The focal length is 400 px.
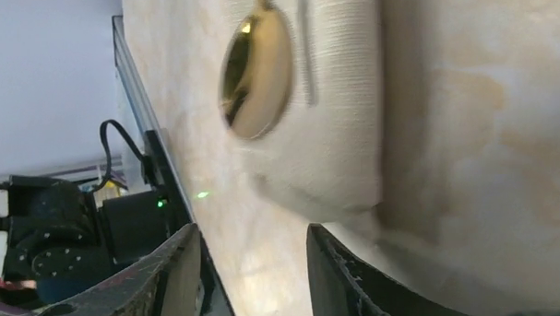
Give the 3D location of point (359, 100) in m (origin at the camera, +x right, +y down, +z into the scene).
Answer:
(0.020, -0.014, 0.101)

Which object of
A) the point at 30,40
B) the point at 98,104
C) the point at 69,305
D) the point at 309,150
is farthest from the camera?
the point at 98,104

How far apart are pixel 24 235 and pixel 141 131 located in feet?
0.72

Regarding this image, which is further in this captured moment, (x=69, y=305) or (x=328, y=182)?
(x=328, y=182)

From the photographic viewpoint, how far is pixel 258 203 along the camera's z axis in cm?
21.5

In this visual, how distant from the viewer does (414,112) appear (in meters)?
0.11

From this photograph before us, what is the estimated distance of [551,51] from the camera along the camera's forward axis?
7.8 centimetres

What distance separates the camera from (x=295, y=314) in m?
0.20

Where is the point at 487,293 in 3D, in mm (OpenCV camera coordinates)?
(51, 34, 98)

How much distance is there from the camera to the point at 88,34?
545mm

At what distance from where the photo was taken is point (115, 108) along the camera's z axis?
650mm

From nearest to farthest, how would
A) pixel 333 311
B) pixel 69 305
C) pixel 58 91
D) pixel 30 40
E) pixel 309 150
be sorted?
pixel 69 305
pixel 333 311
pixel 309 150
pixel 30 40
pixel 58 91

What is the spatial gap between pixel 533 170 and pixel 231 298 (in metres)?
0.25

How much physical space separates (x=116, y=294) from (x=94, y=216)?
0.31m

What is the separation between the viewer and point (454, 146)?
10.0 cm

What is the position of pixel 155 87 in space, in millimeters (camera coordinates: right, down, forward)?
(-125, -71, 398)

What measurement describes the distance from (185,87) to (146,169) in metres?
0.16

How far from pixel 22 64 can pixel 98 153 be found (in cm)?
20.8

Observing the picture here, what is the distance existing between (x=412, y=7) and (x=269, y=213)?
128 millimetres

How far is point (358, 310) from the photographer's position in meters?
0.07

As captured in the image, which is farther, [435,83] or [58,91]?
[58,91]

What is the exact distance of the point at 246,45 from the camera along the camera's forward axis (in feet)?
0.46
